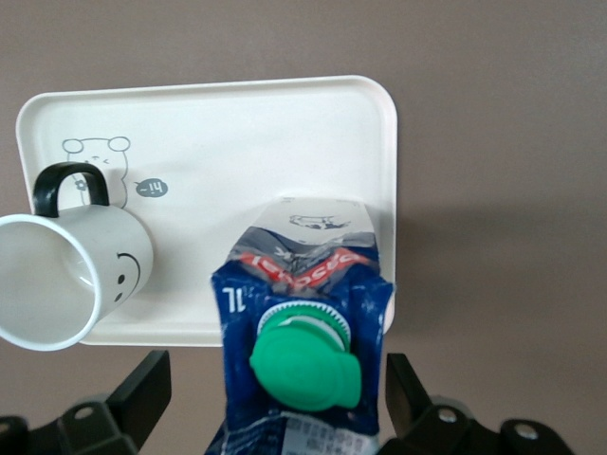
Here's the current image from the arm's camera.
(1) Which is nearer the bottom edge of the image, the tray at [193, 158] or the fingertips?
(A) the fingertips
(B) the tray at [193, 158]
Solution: A
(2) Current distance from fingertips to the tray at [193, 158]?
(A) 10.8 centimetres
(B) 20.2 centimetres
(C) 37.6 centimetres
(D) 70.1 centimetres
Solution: B
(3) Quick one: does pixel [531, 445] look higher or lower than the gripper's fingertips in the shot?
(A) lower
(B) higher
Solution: A
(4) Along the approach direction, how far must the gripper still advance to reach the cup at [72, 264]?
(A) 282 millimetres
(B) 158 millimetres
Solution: B
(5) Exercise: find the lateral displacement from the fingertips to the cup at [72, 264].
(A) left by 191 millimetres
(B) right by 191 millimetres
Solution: A
